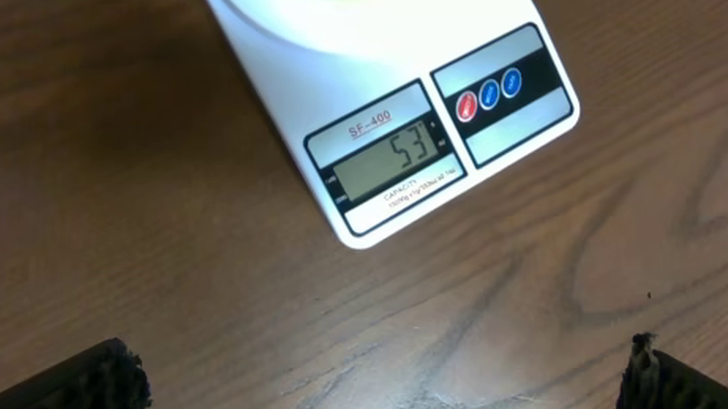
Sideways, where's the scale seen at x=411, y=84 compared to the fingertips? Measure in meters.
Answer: Right: 0.012 meters
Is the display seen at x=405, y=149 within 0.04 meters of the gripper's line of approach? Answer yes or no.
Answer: Yes
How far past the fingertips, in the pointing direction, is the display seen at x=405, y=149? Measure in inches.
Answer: Around 6.6 inches
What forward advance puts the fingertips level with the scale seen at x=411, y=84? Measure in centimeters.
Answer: Around 18.3 centimeters
